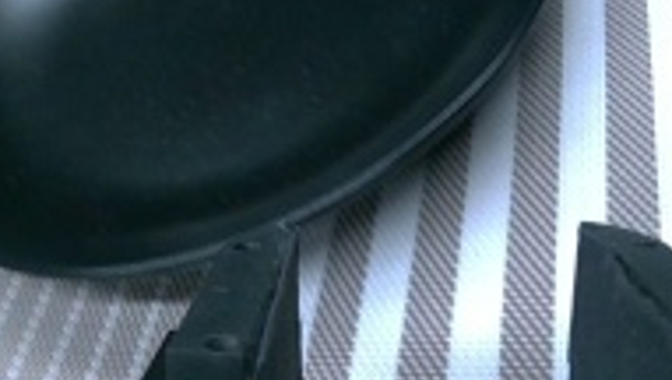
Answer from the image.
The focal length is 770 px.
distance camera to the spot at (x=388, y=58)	223 millimeters
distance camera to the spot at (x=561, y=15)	218 millimeters
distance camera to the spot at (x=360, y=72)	225 millimeters
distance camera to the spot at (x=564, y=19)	216 millimeters
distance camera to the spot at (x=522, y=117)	200 millimeters
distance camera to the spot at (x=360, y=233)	195 millimeters
